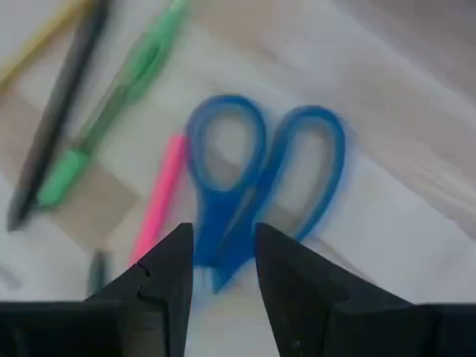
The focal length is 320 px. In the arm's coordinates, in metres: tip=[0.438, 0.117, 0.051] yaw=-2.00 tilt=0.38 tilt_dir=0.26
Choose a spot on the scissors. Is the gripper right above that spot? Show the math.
Scissors: at (224, 246)
Going straight down, the gripper lands at: (241, 209)
Offset right in the picture ≈ -0.008 m
Offset up in the picture ≈ -0.019 m
Picture right, in the arm's axes = (cos(yaw), sin(yaw)) = (cos(-2.00), sin(-2.00)) = (-0.416, -0.909)
Picture up, in the arm's axes = (-sin(yaw), cos(yaw)) = (0.909, -0.416)
Move = offset right * picture right + offset up * picture up = -0.008 * (-0.416, -0.909) + (-0.019) * (0.909, -0.416) = (-0.014, 0.015) m
Goal = tip + move = (0.438, 0.117) + (-0.014, 0.015) = (0.424, 0.132) m
Distance to move = sqrt((-0.014)^2 + 0.015^2) = 0.021 m
Lined up (within 0.02 m)? 0.021 >= 0.02, so no
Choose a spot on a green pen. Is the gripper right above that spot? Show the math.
Green pen: at (145, 62)
Going straight down, the gripper lands at: (241, 209)
Offset right in the picture ≈ -0.051 m
Offset up in the picture ≈ 0.076 m
Picture right, in the arm's axes = (cos(yaw), sin(yaw)) = (cos(-2.00), sin(-2.00)) = (-0.416, -0.909)
Picture up, in the arm's axes = (-sin(yaw), cos(yaw)) = (0.909, -0.416)
Move = offset right * picture right + offset up * picture up = -0.051 * (-0.416, -0.909) + 0.076 * (0.909, -0.416) = (0.090, 0.015) m
Goal = tip + move = (0.438, 0.117) + (0.090, 0.015) = (0.528, 0.132) m
Distance to move = sqrt(0.090^2 + 0.015^2) = 0.091 m
Lined up (within 0.02 m)? 0.091 >= 0.02, so no
